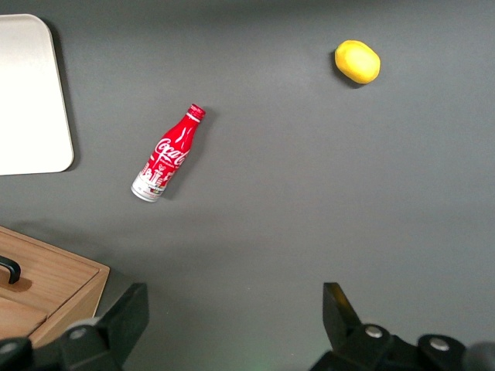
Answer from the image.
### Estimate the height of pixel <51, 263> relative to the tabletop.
50 millimetres

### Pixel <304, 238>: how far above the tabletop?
0 millimetres

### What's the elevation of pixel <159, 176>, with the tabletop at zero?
46 millimetres

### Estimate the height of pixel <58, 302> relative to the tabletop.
131 millimetres

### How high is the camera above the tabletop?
559 millimetres

